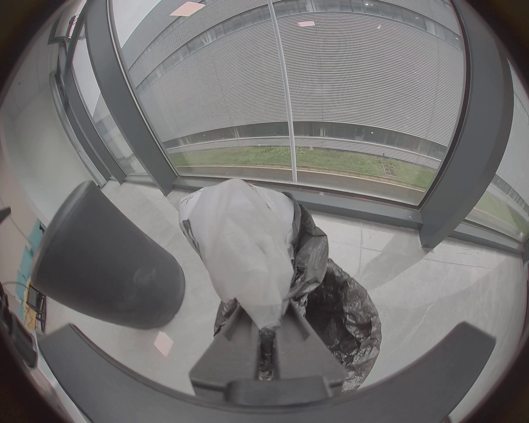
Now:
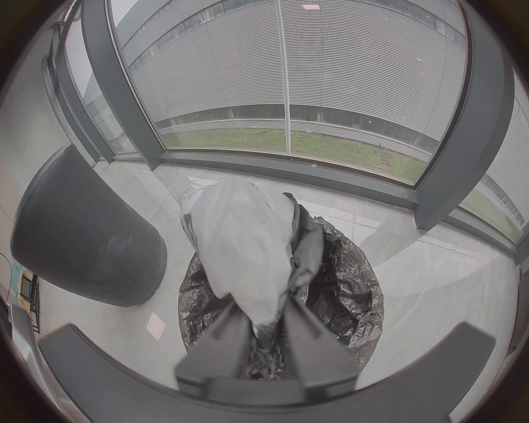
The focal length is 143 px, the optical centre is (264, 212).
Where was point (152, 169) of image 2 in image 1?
[165, 194]
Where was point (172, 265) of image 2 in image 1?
[191, 292]
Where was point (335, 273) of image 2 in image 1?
[342, 306]
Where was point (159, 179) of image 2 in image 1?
[173, 205]
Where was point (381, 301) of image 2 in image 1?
[379, 328]
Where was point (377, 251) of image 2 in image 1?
[383, 273]
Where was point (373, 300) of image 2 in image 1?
[372, 327]
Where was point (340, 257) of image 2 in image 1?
[347, 294]
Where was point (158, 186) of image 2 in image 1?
[172, 212]
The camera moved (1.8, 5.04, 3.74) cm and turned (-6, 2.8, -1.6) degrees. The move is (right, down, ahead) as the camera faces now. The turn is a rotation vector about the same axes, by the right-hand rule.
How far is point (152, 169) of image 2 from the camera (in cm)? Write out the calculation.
Same point in image 1: (165, 194)
Lens distortion: too large to triangulate
Estimated depth ~ 80.5 cm
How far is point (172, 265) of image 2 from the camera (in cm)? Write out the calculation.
Same point in image 1: (191, 292)
Lens distortion: too large to triangulate
Estimated depth ~ 41.3 cm
